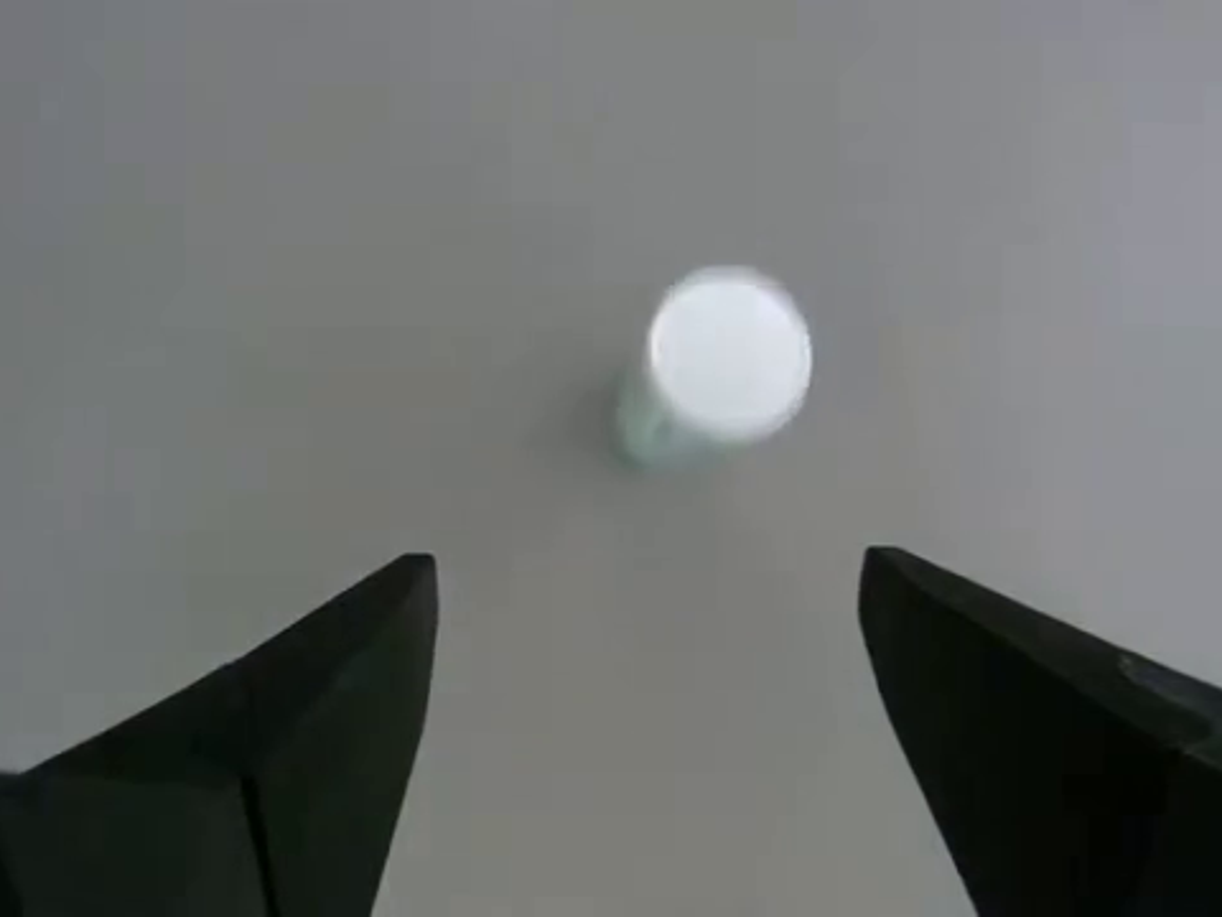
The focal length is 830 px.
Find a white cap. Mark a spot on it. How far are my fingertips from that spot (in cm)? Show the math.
Where the fingertips would meet: at (666, 594), depth ≈ 10.9 cm
White cap: at (726, 352), depth ≈ 12.3 cm
Ahead = object depth − fingertip depth = 12.3 − 10.9 = 1.4 cm
Right of the fingertips ≈ 1.0 cm
Down from the fingertips ≈ -3.3 cm
Straight-line distance = √(ahead² + right² + down²) = √(1.4² + 1.0² + (-3.3)²) = 3.7 cm
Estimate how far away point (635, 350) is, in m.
0.181
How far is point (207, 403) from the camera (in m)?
0.169
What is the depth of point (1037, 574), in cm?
18.6
